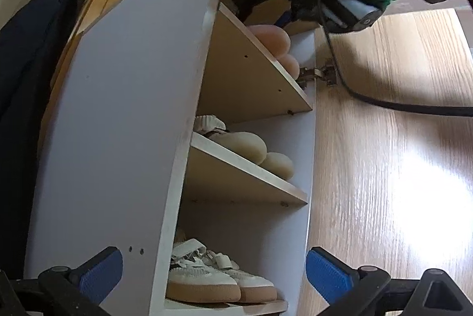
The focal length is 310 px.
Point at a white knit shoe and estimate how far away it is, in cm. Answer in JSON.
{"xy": [257, 289], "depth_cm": 35.3}
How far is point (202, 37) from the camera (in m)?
0.287
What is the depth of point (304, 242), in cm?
44.1
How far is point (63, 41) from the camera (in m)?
0.628
